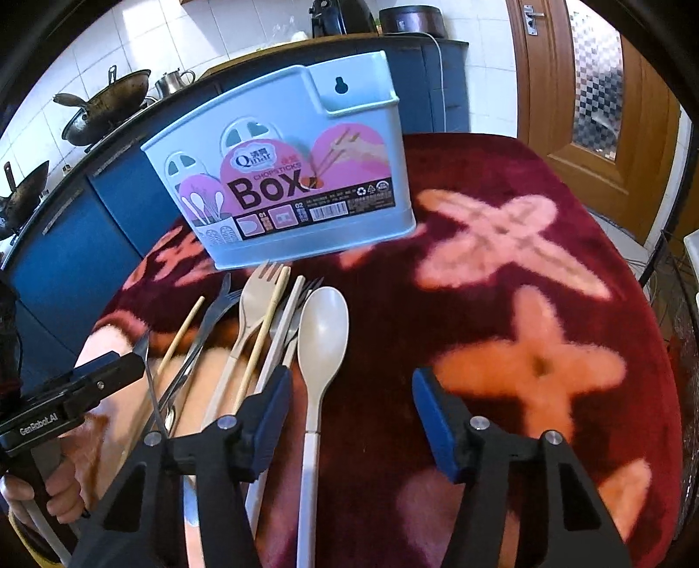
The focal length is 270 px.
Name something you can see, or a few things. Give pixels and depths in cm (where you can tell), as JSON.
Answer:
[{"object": "metal kettle", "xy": [174, 82]}, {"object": "beige spoon", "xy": [320, 345], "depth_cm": 13.7}, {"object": "wooden door", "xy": [607, 101]}, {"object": "flowered plush cloth", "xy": [524, 271], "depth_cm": 14.8}]

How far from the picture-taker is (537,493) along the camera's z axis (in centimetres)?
4.7

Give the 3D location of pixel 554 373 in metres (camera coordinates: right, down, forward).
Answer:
(0.100, 0.035, 0.100)

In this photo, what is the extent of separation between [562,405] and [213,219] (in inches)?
10.14

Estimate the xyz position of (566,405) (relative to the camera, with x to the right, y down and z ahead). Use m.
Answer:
(0.102, 0.048, 0.088)

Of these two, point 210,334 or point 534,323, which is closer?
point 534,323

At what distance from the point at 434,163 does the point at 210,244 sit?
256 millimetres

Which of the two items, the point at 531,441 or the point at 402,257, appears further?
the point at 402,257

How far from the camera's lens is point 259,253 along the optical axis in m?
0.21

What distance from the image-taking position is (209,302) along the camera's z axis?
194mm

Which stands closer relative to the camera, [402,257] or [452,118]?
[402,257]

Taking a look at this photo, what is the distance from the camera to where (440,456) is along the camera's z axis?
0.07 m

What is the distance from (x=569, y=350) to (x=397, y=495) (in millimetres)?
111

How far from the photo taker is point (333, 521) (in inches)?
3.39

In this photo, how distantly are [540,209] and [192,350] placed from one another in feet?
1.01

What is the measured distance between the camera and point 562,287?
0.13 m

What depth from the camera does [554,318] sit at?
11.8cm

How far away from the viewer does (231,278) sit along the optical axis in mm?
209
